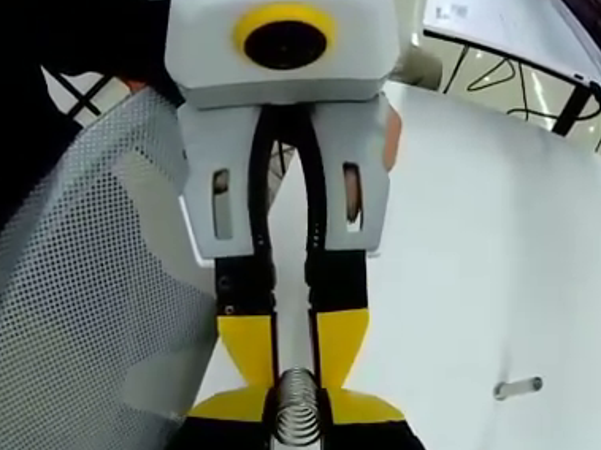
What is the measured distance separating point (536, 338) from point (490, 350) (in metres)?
0.059

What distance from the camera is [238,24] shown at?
7.3 cm

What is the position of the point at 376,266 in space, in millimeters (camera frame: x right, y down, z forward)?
(70, 38, 302)

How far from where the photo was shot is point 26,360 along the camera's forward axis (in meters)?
0.156

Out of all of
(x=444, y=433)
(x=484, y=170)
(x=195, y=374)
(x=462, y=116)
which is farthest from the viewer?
(x=462, y=116)

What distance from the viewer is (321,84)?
0.109m

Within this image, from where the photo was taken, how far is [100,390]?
0.211 metres

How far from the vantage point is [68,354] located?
187 millimetres

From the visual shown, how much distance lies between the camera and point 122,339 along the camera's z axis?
0.230m

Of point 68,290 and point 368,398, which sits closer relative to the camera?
point 368,398

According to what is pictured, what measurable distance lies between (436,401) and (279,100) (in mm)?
255

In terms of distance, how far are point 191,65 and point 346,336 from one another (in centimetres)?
11.0

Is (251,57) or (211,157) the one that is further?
(211,157)

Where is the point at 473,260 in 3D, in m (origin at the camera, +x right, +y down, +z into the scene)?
(0.172, 0.034, 0.301)

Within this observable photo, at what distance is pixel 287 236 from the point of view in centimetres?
32.1

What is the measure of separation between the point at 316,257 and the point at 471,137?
370 mm

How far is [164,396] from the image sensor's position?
0.271 metres

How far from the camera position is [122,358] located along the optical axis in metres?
0.230

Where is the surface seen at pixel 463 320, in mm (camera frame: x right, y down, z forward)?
(149, 85, 270)

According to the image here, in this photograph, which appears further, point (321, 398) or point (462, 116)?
point (462, 116)

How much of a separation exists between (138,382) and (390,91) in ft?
1.541

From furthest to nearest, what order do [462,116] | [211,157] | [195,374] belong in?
[462,116], [195,374], [211,157]

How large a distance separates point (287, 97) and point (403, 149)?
295mm
